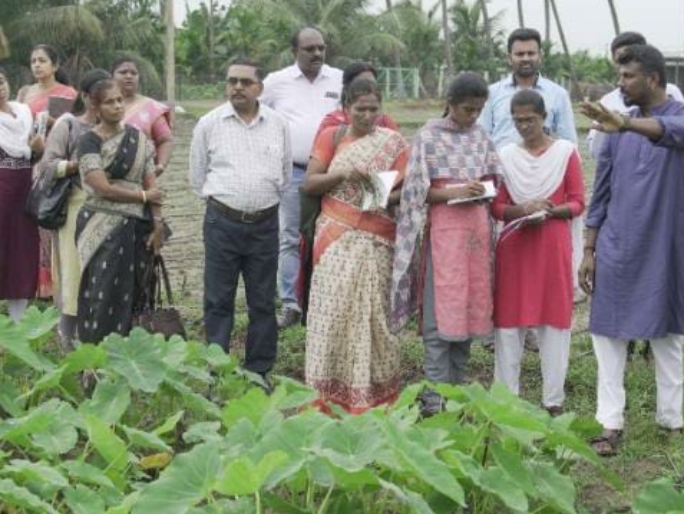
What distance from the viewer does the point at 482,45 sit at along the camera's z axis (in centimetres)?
4251

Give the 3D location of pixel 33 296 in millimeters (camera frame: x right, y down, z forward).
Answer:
(-1655, 211, 6690)

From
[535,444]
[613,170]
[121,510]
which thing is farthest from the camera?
[613,170]

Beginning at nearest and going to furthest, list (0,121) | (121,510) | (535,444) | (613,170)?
(121,510)
(535,444)
(613,170)
(0,121)

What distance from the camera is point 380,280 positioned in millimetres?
5382

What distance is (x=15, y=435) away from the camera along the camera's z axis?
3.53 metres

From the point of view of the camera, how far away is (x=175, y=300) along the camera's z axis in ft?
26.3

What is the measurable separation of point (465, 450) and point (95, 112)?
10.3ft

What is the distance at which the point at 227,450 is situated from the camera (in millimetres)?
3139

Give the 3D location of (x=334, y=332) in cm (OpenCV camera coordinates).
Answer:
(-3, 32, 537)

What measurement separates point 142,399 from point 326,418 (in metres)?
1.48

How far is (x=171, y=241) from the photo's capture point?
34.2 ft

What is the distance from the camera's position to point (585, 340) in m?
7.16

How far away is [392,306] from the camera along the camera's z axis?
210 inches

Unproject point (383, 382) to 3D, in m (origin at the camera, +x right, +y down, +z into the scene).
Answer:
(0.18, 0.55, 5.45)

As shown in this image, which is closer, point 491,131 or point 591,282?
point 591,282

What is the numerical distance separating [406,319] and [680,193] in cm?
126

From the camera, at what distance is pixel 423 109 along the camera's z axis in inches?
1446

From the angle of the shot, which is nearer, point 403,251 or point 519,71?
point 403,251

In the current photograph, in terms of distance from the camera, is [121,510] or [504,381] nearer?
[121,510]

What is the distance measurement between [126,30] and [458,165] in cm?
2534

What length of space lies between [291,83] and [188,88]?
98.3 ft

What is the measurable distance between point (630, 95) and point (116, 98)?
233 cm
